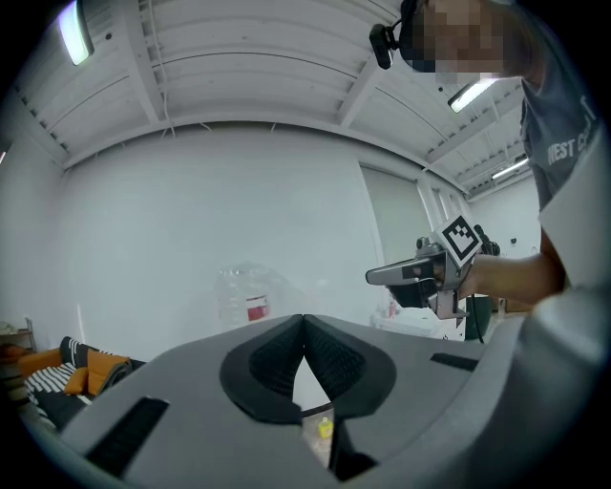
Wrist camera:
From the viewpoint of this photo, the spot at x=386, y=153 is 1630 millimetres away.
Ranking the spot at x=285, y=221 and the spot at x=376, y=258 by depth, the farther comes out as the spot at x=376, y=258.
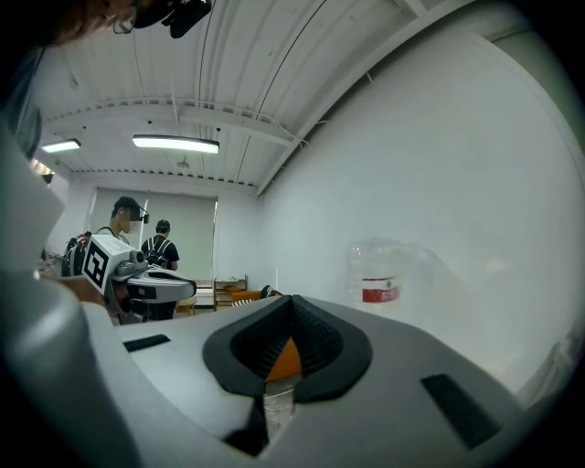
From the viewpoint of this photo, the spot at x=212, y=118 is 1115 millimetres away.
Ranking the spot at x=209, y=119 and the spot at x=245, y=253 by depth, the farther comes out as the spot at x=245, y=253.
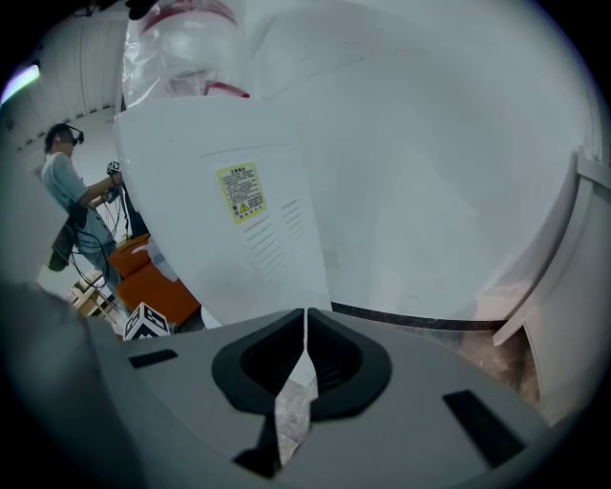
From the viewpoint of this photo, the spot at x=433, y=251 is 327 millimetres away.
Ranking the spot at x=200, y=247 and the spot at x=277, y=276 by depth, the farther comes out as the spot at x=277, y=276.
